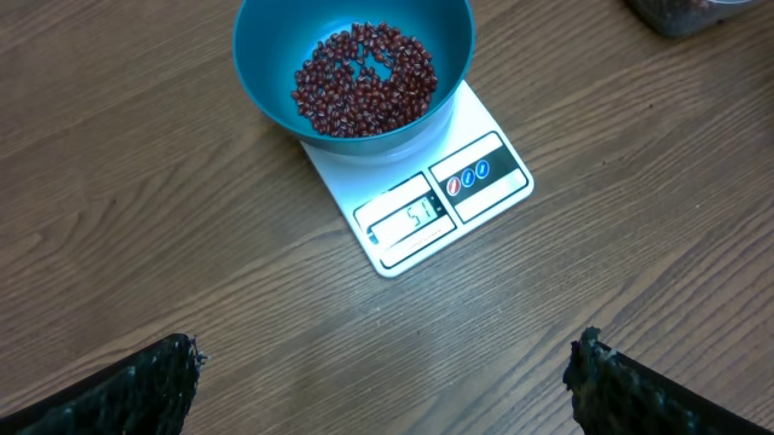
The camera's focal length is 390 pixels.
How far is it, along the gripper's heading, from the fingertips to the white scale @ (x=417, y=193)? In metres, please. 0.230 m
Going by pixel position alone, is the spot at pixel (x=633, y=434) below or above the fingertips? below
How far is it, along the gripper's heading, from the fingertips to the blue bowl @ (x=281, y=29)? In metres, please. 0.275 m
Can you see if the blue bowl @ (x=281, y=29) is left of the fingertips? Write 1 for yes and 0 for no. 1
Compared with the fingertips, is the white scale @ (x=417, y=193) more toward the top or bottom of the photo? top
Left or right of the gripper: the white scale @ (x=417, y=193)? right
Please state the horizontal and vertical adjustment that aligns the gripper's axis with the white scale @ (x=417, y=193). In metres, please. right by 0.024 m, then down by 0.052 m
